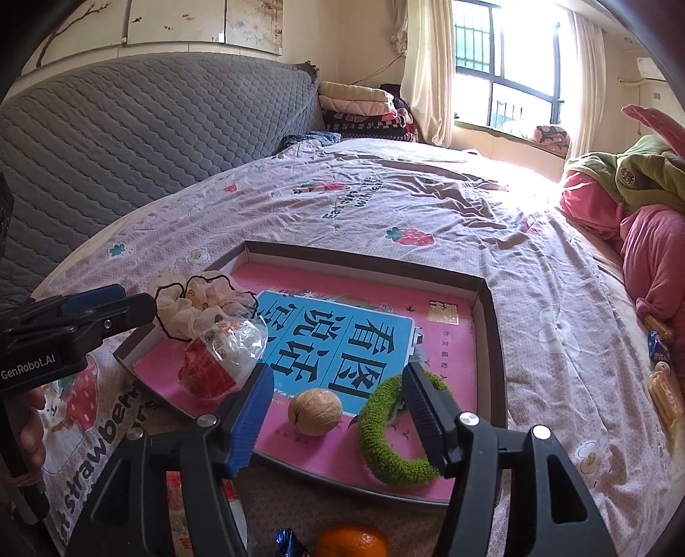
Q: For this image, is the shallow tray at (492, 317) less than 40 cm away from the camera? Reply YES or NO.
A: YES.
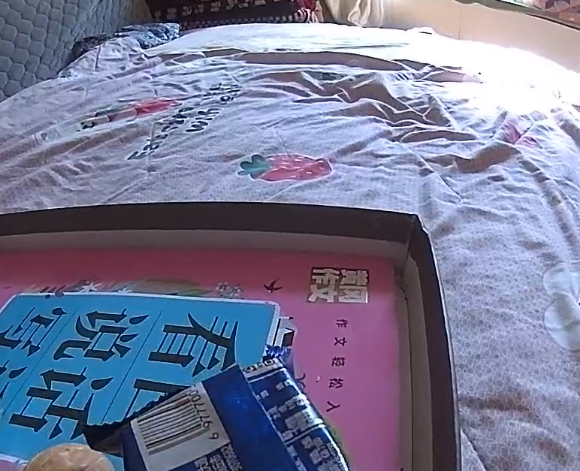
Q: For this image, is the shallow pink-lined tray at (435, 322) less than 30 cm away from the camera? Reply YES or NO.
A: YES.
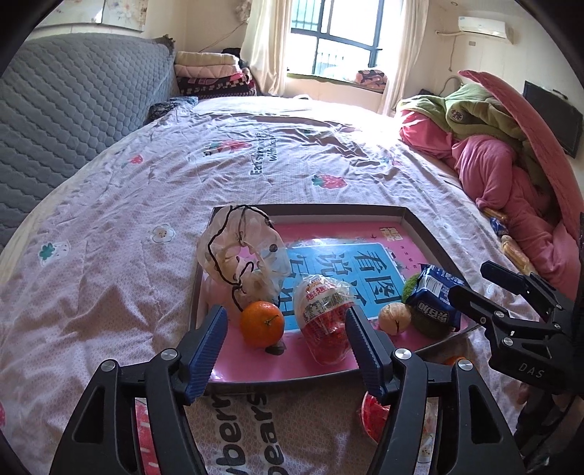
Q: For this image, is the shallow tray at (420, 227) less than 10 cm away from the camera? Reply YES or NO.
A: NO.
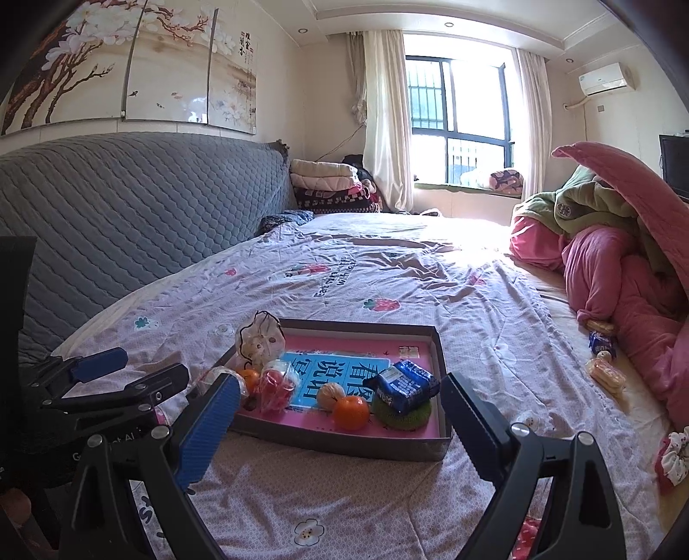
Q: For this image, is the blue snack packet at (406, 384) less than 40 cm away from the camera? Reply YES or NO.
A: YES.
